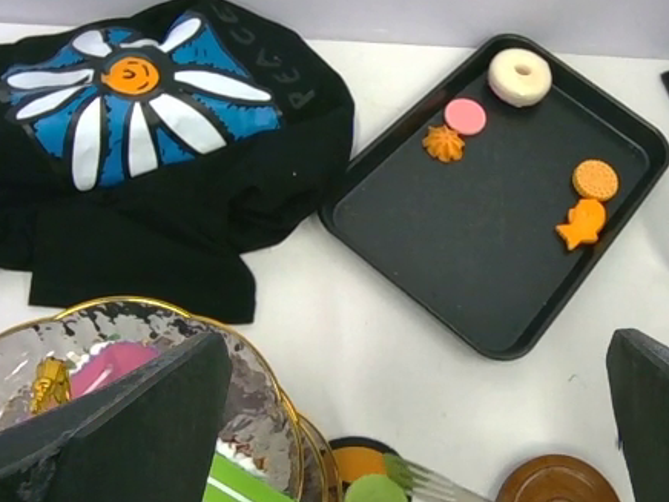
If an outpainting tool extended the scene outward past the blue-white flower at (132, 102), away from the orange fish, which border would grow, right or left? Left.
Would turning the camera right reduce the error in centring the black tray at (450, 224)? Yes.
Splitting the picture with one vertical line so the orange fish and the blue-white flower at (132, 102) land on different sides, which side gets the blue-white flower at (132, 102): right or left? Left.
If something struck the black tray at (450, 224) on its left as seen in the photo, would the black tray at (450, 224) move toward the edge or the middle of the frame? The edge.
